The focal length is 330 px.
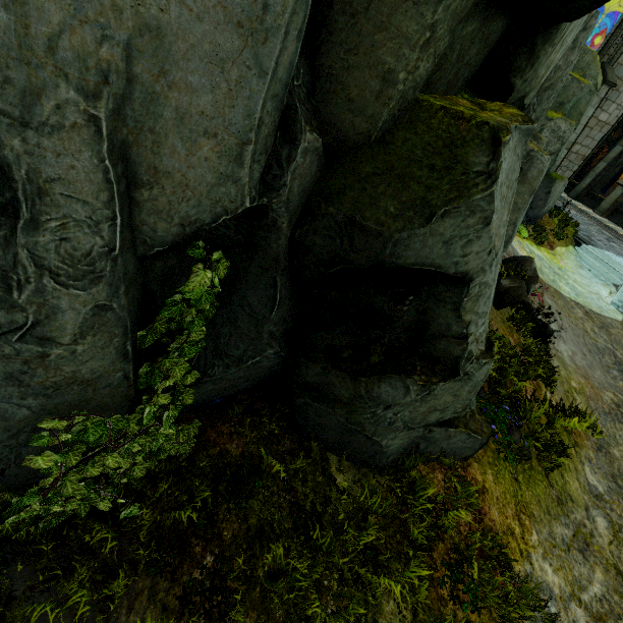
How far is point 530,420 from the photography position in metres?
5.99

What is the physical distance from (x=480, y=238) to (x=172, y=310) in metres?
2.98

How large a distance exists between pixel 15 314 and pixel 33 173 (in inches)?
36.2

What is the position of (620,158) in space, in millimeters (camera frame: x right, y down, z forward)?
(20047, -9943, 21272)

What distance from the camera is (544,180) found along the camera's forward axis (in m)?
14.4

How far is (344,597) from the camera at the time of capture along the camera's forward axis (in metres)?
3.76

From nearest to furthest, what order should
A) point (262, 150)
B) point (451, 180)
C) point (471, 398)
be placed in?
1. point (262, 150)
2. point (451, 180)
3. point (471, 398)

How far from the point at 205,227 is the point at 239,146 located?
2.23 ft

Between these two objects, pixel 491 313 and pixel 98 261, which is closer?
pixel 98 261

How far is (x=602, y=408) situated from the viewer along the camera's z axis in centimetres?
856

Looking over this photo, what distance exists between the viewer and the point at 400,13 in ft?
8.00

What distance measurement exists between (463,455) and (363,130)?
4846 mm

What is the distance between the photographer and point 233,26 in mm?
1770

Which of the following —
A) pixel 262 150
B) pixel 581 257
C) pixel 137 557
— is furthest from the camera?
pixel 581 257

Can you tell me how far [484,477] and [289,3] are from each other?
6377 mm

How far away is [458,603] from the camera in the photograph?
405 centimetres

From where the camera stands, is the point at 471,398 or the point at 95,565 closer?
the point at 95,565

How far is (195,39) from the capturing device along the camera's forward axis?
173cm

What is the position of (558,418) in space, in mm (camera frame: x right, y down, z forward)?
(4358, 1900, 5794)

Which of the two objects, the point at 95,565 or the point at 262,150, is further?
the point at 95,565

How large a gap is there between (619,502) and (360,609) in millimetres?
6694

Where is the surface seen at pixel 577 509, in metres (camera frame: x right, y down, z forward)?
(4.96, 3.69, 6.12)

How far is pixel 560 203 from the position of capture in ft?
72.8
